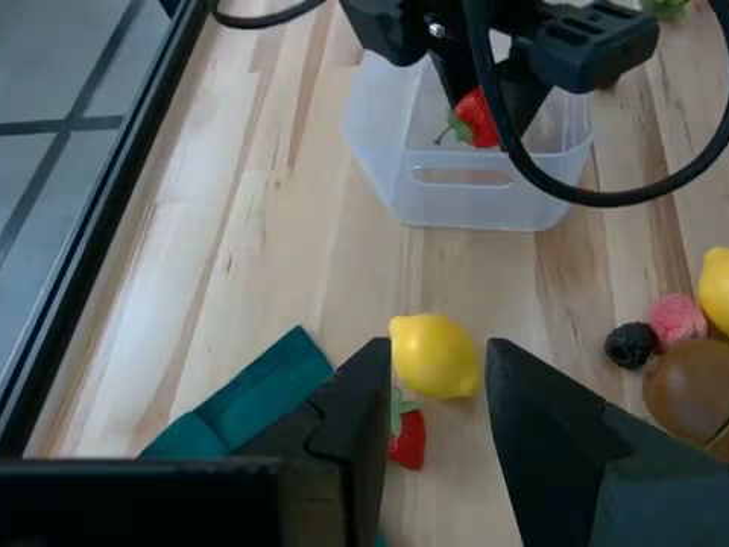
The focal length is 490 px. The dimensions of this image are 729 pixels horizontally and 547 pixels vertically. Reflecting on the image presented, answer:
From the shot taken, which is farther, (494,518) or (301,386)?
(301,386)

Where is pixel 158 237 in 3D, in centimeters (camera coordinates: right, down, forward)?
(-15.6, -2.7, 38.8)

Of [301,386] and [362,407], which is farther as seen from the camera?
[301,386]

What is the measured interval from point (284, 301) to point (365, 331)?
6.2 cm

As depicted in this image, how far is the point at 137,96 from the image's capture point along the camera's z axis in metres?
0.457

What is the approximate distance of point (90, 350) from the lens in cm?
35.3

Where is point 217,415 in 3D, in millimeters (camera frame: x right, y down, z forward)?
(-88, 86, 302)

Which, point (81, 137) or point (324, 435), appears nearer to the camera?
point (324, 435)

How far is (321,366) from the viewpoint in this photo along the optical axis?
302 mm

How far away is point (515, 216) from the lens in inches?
11.93

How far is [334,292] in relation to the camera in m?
0.328

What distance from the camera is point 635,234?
0.293m

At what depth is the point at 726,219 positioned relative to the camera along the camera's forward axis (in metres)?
0.283

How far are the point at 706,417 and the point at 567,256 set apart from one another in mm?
122

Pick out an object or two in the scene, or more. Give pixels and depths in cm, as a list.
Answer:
- small round yellow toy fruit (435, 354): 25.8 cm
- brown oval toy kiwi (723, 397): 20.3 cm

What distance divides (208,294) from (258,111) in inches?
6.84

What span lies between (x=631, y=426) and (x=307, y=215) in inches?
12.44

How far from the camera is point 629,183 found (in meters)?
0.311
